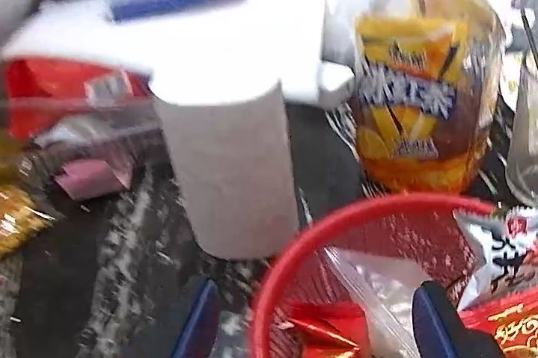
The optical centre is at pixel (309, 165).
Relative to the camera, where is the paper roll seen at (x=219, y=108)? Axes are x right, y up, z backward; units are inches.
(-1.9, 1.3, -9.3)
